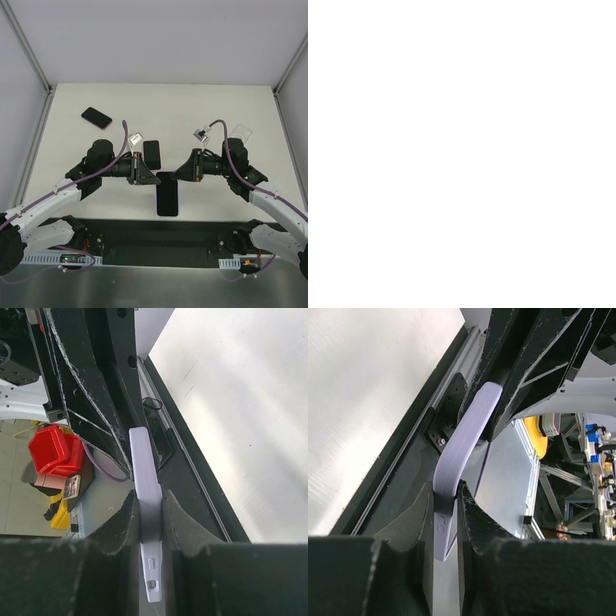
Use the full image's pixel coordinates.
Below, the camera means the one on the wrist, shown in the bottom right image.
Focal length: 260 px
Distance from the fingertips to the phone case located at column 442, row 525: two centimetres.
